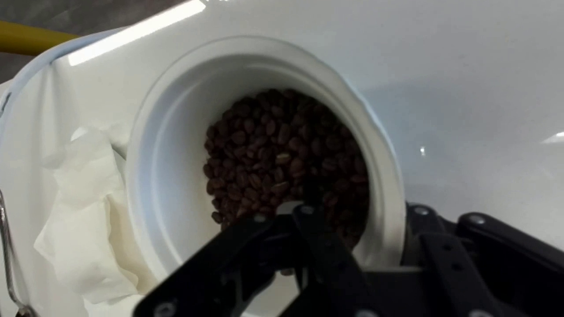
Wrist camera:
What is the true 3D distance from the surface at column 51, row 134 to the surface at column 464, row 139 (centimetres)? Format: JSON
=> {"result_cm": 34.5}
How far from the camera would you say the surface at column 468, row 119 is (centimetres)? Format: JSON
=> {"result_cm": 15.6}
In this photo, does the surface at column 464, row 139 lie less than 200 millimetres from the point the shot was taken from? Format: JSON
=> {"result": true}
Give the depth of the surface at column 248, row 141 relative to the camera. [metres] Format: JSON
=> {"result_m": 0.178}
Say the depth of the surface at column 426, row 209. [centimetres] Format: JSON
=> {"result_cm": 12.8}
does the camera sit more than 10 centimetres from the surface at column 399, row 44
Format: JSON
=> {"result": true}
